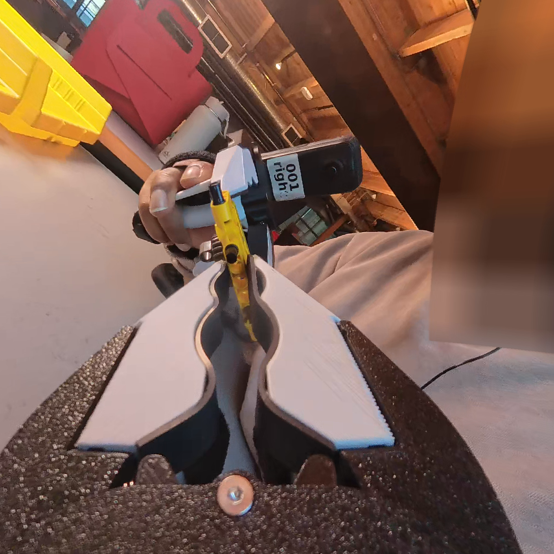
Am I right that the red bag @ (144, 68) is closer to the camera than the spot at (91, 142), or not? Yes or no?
No
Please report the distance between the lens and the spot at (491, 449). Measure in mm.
218 millimetres
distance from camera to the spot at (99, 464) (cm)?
5.5 centimetres
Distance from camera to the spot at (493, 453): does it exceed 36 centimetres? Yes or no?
No
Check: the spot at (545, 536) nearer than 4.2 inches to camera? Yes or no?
No
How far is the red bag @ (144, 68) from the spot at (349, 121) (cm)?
384.9 centimetres
